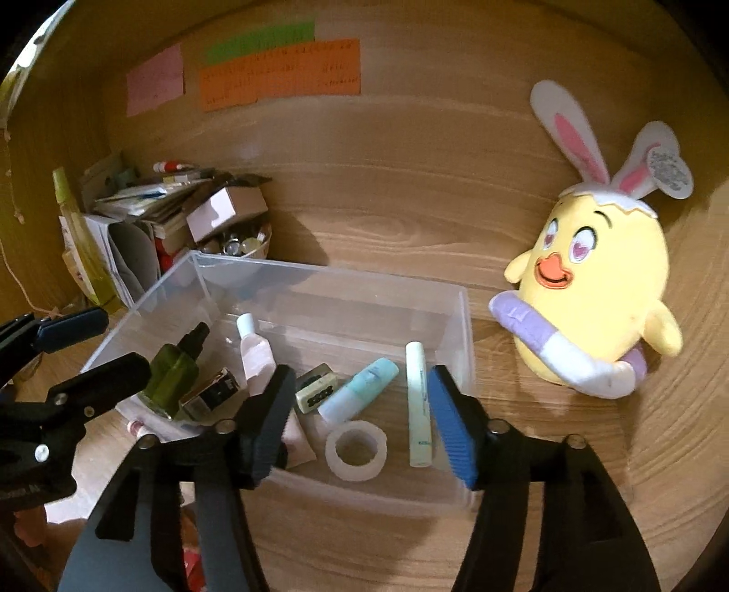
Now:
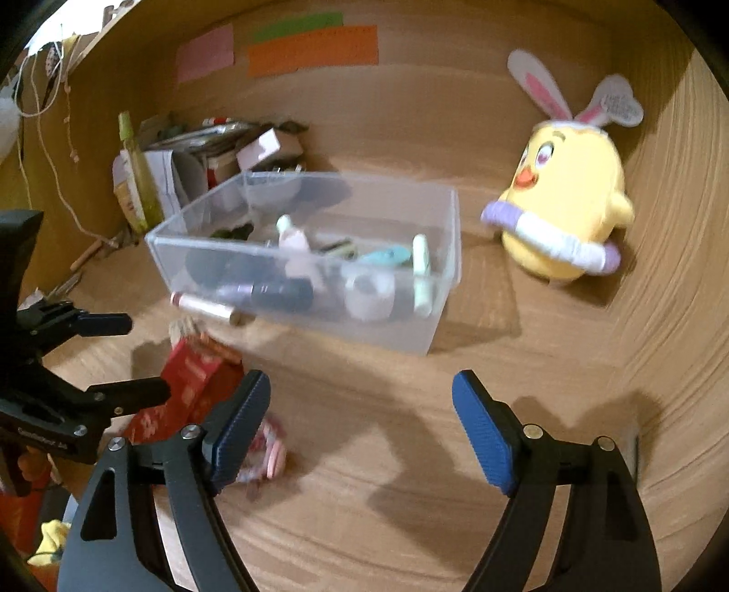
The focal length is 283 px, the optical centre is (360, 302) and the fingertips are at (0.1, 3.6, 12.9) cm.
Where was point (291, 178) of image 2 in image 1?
[252, 262]
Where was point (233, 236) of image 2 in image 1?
[185, 351]
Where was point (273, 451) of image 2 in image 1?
out of view
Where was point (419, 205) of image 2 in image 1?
[417, 298]
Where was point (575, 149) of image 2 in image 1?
[620, 238]
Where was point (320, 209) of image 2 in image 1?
[291, 285]
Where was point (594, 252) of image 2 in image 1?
[625, 380]
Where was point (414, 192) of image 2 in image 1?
[412, 285]
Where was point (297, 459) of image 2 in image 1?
out of view
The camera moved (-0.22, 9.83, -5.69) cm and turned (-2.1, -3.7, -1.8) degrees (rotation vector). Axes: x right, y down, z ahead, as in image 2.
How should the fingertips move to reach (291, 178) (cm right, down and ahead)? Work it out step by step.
Match in image 1: (252, 262)
Lens distortion: too large to triangulate
Depth: about 29.5 cm
Right of the camera: about -7.9 cm
Down from the camera: about -14.2 cm
From the fingertips = (right, down, depth) - fingertips = (-7.9, -14.2, 29.5) - (0.1, 3.6, 12.9) = (-8.0, -17.8, 16.6) cm
Would the fingertips close on that exact spot? no
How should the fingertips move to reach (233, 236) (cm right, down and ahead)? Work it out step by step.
Match in image 1: (185, 351)
Lens distortion: too large to triangulate
Depth: about 27.6 cm
Right of the camera: about -13.6 cm
Down from the camera: about -7.1 cm
From the fingertips = (right, down, depth) - fingertips = (-13.6, -7.1, 27.6) - (0.1, 3.6, 12.9) = (-13.7, -10.7, 14.7) cm
Would the fingertips close on that exact spot? no
